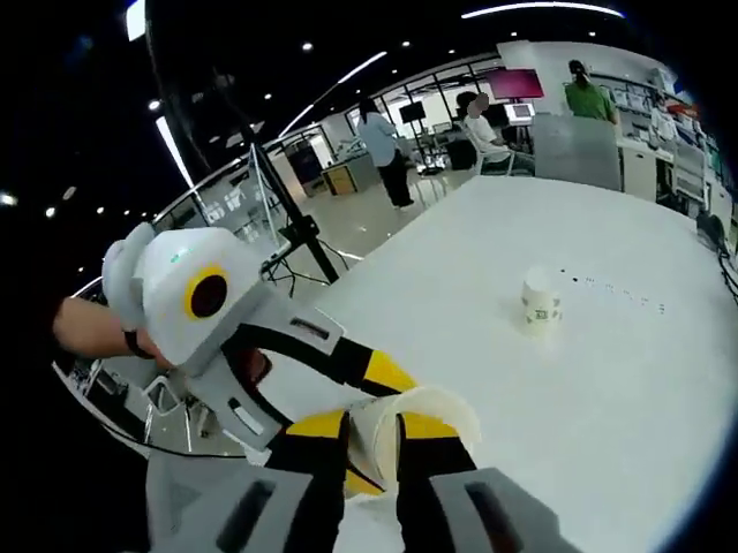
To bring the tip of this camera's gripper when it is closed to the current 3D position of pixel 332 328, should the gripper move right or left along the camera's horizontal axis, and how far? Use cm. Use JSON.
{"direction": "left", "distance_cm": 3.6}

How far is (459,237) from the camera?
568 millimetres

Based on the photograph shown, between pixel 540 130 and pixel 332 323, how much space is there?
1262mm

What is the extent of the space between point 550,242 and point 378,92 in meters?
6.148

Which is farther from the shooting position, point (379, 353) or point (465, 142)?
point (465, 142)

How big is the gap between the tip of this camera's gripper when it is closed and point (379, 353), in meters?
0.031

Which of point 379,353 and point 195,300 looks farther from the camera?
point 379,353

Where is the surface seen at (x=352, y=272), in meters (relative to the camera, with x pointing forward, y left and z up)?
(0.633, 0.046, 0.061)

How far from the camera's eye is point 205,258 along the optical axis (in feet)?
0.297

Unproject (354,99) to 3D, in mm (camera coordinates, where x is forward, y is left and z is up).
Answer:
(4604, 387, 4954)

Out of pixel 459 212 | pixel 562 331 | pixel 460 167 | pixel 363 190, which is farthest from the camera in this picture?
pixel 363 190

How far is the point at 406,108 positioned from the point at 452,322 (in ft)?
14.151

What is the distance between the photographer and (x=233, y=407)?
4.46 inches

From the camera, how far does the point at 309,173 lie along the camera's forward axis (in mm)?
5466

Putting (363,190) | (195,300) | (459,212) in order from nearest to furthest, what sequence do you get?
1. (195,300)
2. (459,212)
3. (363,190)

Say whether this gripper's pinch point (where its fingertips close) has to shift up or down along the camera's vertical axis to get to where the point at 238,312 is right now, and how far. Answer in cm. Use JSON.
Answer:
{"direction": "up", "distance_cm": 4.5}

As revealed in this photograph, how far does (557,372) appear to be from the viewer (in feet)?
0.761

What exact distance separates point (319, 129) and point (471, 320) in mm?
6472

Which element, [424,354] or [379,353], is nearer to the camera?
[379,353]

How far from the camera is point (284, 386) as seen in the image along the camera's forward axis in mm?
405

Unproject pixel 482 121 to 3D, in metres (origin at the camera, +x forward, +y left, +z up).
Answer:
(1.384, -0.887, 1.376)

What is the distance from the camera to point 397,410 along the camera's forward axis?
0.114m

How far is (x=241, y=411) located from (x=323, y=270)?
25.06 inches

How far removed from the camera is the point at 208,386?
113 mm

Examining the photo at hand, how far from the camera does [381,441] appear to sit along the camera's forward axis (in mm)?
102

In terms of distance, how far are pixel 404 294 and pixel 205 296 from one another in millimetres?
413

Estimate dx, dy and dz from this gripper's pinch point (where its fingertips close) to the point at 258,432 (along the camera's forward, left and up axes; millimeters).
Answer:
(-18, 74, -22)
